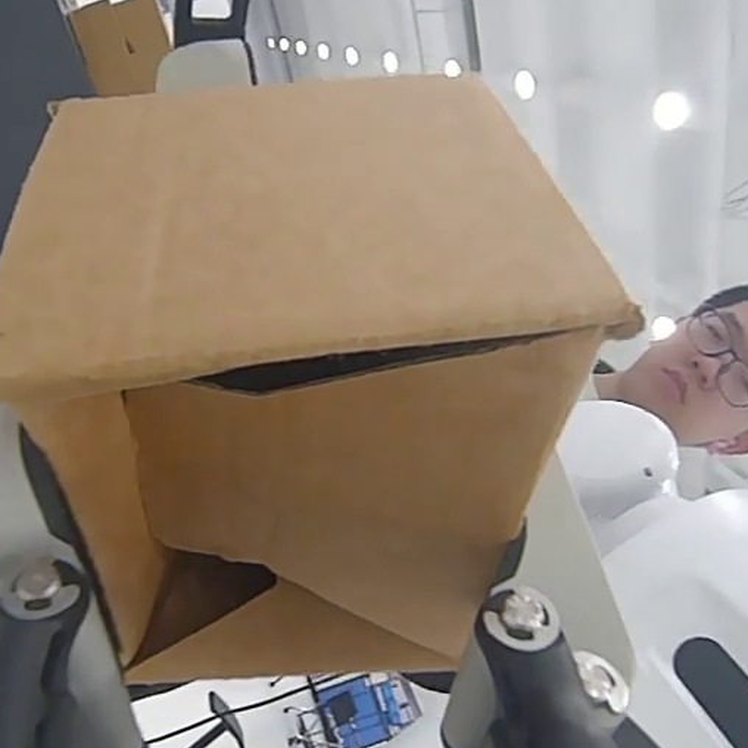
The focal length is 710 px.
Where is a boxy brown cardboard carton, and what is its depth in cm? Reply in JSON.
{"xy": [295, 334], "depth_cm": 8.1}
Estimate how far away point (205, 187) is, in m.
0.10
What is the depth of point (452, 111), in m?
0.11
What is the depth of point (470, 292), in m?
0.08
